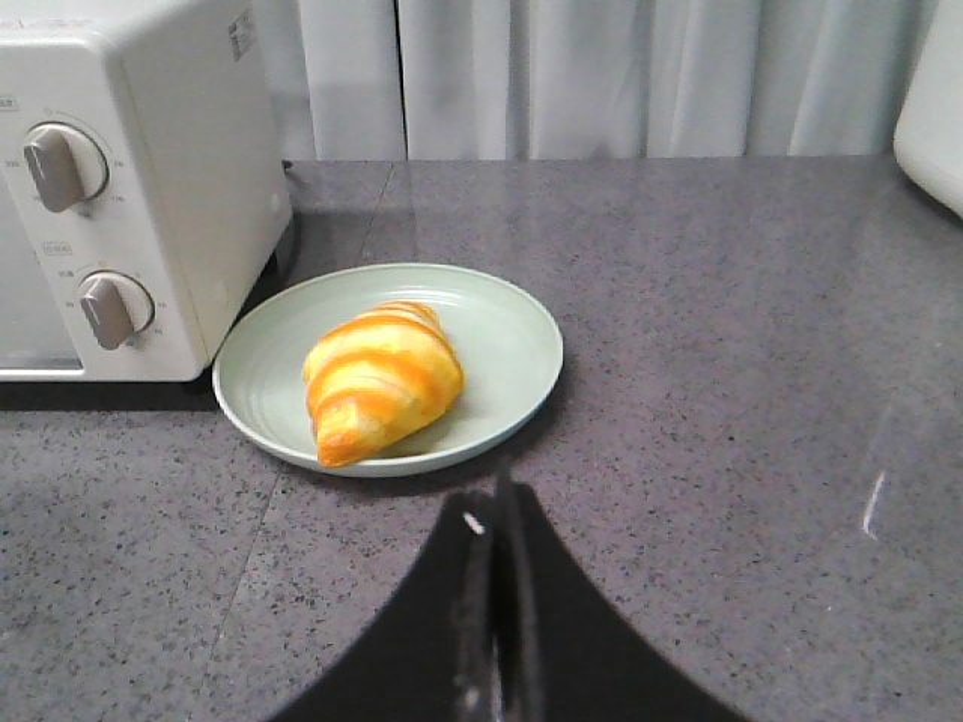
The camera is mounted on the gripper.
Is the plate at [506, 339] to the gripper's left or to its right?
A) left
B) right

B

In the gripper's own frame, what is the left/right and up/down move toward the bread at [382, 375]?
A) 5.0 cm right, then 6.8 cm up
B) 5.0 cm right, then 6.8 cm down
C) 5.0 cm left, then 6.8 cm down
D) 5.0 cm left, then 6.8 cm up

C

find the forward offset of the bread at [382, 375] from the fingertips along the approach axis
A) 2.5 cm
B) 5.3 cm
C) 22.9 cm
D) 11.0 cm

C

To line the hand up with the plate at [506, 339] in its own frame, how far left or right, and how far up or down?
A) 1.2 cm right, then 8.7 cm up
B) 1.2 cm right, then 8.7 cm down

B

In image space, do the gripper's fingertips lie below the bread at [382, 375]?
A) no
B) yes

B

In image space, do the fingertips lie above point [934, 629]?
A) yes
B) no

A

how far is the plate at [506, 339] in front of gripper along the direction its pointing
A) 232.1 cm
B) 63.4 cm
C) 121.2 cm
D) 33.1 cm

D

